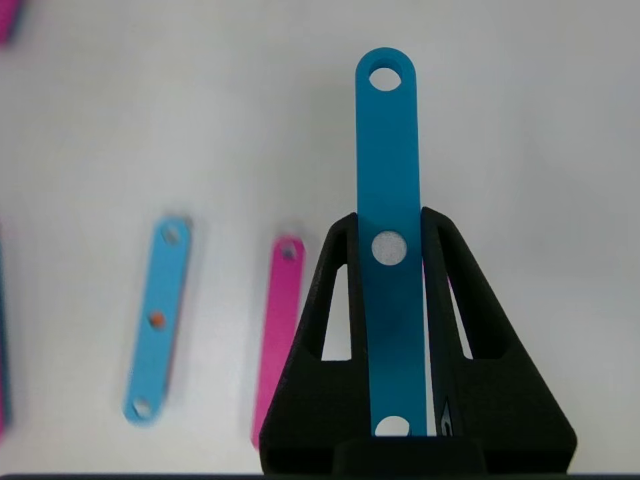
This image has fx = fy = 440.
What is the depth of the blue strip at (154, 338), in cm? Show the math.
Actual span ≈ 12.1 cm
Endpoints: (140, 424), (176, 217)
Span in the image = √((176 − 140)² + (424 − 217)²) = 210 px
Distance from the camera = focal length × actual span / span in the image = 440 × 12.1 / 210 = 25.4 cm
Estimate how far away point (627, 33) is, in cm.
32.0
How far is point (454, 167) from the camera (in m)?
0.295
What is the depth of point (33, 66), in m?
0.255
